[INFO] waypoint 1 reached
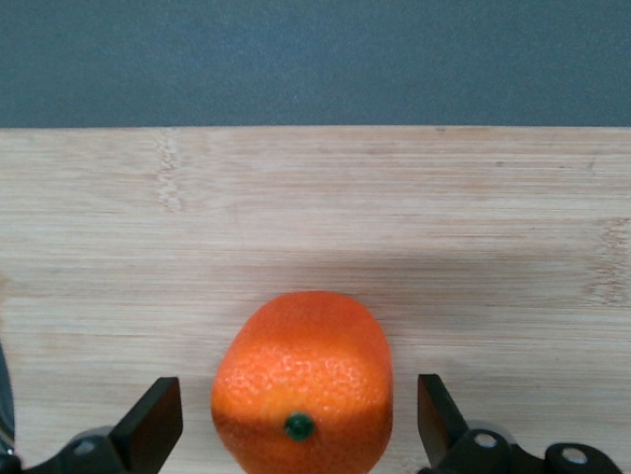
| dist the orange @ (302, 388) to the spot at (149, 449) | 0.05 metres |
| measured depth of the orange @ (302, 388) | 0.13 metres |
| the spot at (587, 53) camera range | 0.16 metres |
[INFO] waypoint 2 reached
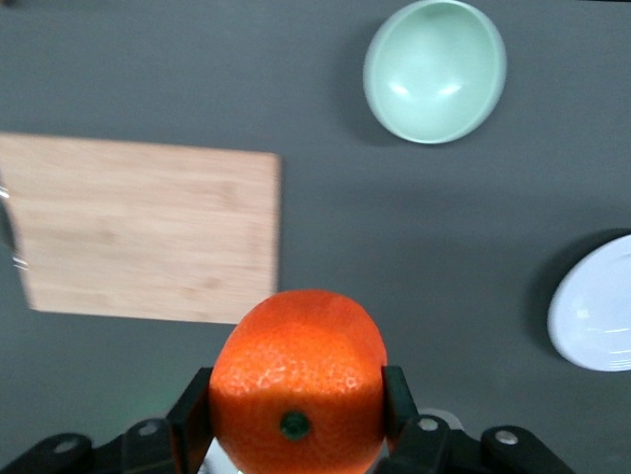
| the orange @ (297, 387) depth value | 0.13 metres |
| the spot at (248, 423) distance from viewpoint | 0.13 metres |
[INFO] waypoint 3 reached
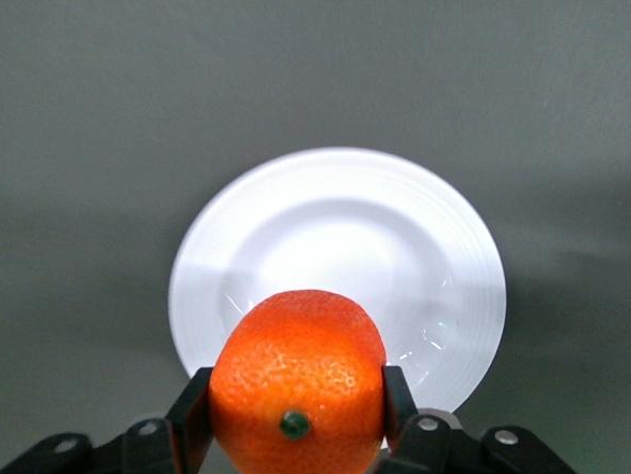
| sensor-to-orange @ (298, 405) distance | 0.13 metres |
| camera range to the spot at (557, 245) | 0.30 metres |
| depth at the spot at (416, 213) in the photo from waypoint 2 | 0.53 metres |
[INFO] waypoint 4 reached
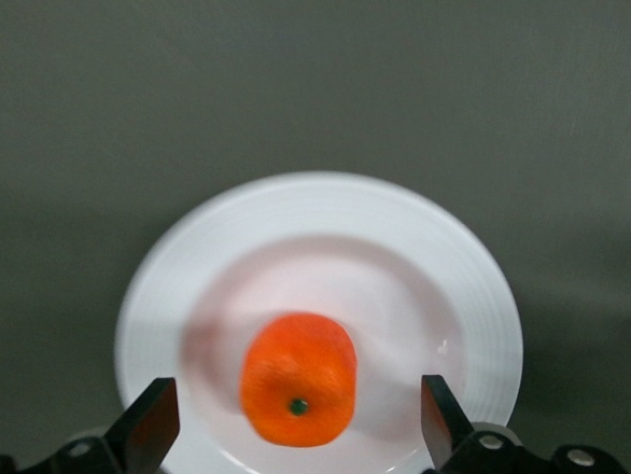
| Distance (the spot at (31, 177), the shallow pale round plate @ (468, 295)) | 0.26 metres |
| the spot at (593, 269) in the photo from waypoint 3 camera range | 0.30 metres |
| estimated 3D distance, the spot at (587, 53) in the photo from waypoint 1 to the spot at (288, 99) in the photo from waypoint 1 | 0.12 metres |
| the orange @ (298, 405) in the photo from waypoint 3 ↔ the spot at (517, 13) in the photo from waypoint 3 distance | 0.27 metres |
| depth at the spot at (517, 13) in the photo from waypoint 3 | 0.26 metres |
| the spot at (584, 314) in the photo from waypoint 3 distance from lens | 0.31 metres |
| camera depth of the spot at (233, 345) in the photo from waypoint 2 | 0.14 metres |
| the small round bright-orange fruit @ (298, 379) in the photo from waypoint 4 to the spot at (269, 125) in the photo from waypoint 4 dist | 0.14 metres |
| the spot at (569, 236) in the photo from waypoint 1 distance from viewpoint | 0.17 metres |
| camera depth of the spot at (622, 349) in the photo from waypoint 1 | 0.17 metres |
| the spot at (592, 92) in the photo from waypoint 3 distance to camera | 0.27 metres |
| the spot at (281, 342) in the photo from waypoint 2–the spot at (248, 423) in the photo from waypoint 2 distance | 0.03 metres |
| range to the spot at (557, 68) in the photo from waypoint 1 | 0.17 metres |
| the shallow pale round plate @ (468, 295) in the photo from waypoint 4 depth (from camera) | 0.23 metres |
